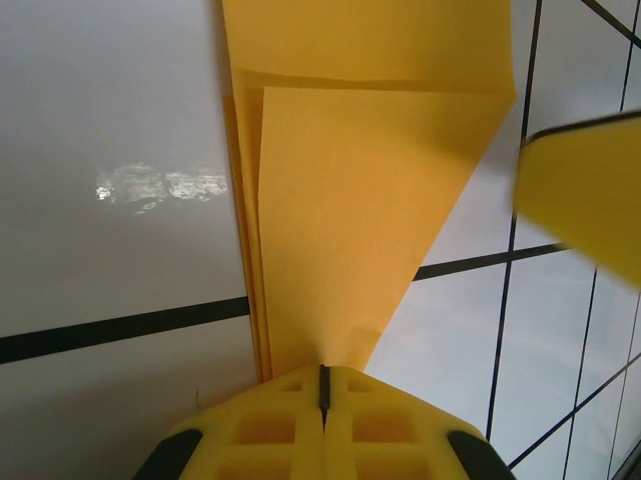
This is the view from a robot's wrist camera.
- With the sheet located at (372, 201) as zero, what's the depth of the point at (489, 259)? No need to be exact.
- 0.04 metres.
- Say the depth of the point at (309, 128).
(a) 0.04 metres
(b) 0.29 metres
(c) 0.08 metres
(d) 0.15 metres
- (c) 0.08 metres
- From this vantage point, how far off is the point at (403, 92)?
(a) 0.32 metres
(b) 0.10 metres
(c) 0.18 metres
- (b) 0.10 metres
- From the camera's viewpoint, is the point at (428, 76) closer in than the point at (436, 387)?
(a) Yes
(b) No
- (a) Yes
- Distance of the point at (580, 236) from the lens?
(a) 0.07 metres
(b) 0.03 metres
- (a) 0.07 metres
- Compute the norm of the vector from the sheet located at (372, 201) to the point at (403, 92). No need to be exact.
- 0.03 metres.
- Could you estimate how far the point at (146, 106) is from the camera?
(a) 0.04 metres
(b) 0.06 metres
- (b) 0.06 metres
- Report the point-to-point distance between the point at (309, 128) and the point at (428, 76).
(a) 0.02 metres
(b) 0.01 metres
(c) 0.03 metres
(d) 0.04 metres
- (d) 0.04 metres
